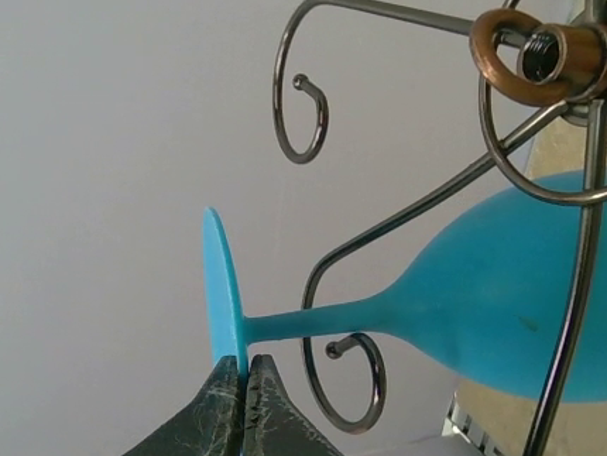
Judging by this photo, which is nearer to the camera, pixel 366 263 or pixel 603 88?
pixel 603 88

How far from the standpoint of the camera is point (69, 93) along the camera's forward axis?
38.3cm

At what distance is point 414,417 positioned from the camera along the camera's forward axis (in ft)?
2.093

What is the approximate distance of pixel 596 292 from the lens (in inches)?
5.62

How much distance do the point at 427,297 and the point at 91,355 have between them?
0.382m

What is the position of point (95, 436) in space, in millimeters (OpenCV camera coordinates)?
(-192, 193, 482)

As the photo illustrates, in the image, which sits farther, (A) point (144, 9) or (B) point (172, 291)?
(B) point (172, 291)

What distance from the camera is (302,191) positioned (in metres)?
0.478

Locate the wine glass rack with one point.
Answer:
(554,67)

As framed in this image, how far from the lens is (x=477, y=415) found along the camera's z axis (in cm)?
60.3

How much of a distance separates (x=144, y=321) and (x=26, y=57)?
22.2 centimetres

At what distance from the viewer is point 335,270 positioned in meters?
0.520

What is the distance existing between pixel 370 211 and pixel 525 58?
0.398 metres

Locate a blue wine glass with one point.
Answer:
(554,292)

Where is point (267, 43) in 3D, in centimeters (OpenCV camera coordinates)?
(-2.8, -13.8, 42.4)

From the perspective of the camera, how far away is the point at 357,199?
503 millimetres

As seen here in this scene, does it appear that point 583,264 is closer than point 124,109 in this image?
Yes

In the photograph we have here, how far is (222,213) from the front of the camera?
1.499 feet

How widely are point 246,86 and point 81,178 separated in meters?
0.142
